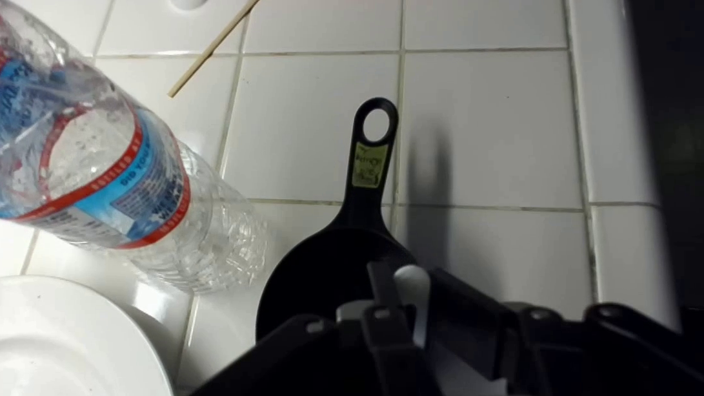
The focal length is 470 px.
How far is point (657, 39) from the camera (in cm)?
133.6
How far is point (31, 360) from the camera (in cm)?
26.1
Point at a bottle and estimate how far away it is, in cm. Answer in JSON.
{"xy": [69, 163], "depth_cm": 13.5}
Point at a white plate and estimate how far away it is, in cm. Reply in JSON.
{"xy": [40, 385], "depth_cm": 25.7}
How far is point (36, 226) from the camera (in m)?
0.152
